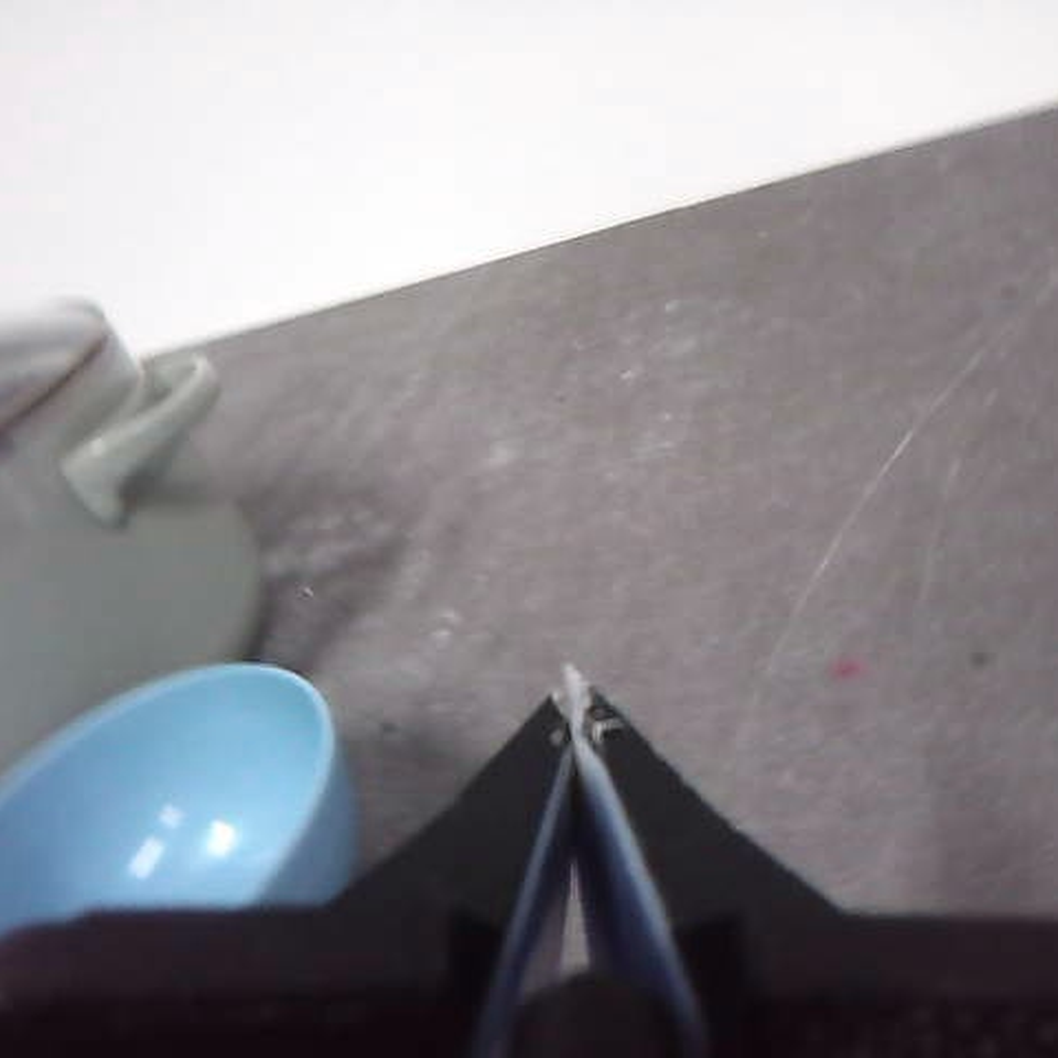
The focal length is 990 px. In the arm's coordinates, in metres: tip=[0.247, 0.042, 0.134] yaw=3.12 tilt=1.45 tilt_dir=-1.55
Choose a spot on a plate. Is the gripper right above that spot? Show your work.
Plate: pixel (142, 829)
Where the gripper would land: below the picture
Error right in the picture ≈ -0.172 m
Error up in the picture ≈ 0.121 m
Picture right, in the arm's axes = (cos(yaw), sin(yaw)) = (cos(3.12), sin(3.12)) = (-1.000, 0.022)
Picture up, in the arm's axes = (-sin(yaw), cos(yaw)) = (-0.022, -1.000)
Move = error right × picture right + error up × picture up = -0.172 × (-1.000, 0.022) + 0.121 × (-0.022, -1.000) = (0.169, -0.125) m
Target = tip + move = (0.247, 0.042) + (0.169, -0.125) = (0.416, -0.083) m
Distance to move = √(0.169² + (-0.125)²) = 0.210 m
Lined up (within 0.02 m)? 0.210 ≥ 0.02, so no
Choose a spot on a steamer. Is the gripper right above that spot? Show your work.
Steamer: pixel (29, 552)
Where the gripper would land: below the picture
Error right in the picture ≈ -0.177 m
Error up in the picture ≈ 0.157 m
Picture right, in the arm's axes = (cos(yaw), sin(yaw)) = (cos(3.12), sin(3.12)) = (-1.000, 0.022)
Picture up, in the arm's axes = (-sin(yaw), cos(yaw)) = (-0.022, -1.000)
Move = error right × picture right + error up × picture up = -0.177 × (-1.000, 0.022) + 0.157 × (-0.022, -1.000) = (0.174, -0.161) m
Target = tip + move = (0.247, 0.042) + (0.174, -0.161) = (0.421, -0.119) m
Distance to move = √(0.174² + (-0.161)²) = 0.237 m
Lined up (within 0.02 m)? 0.237 ≥ 0.02, so no
